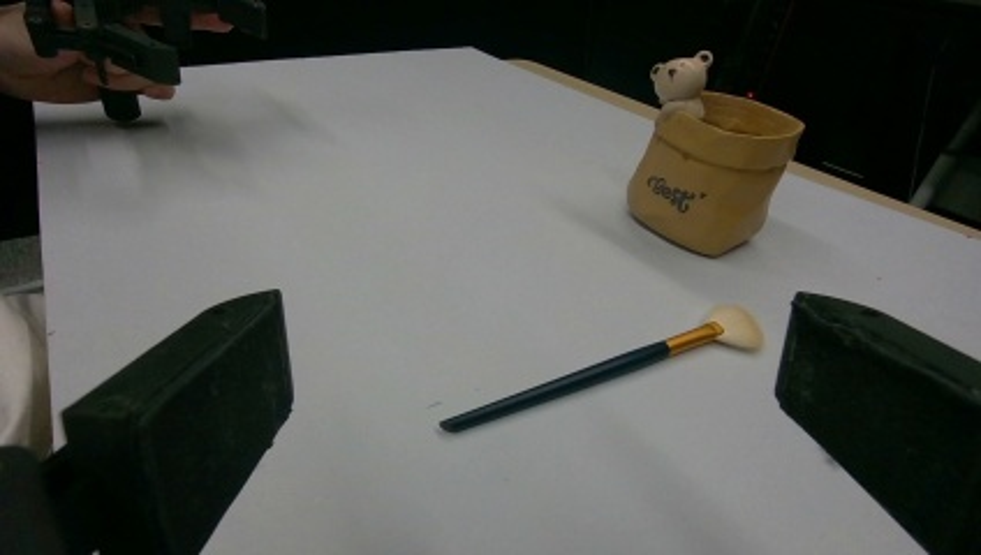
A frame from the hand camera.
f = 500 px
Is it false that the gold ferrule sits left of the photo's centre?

yes

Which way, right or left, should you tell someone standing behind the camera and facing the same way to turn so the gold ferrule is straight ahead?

right

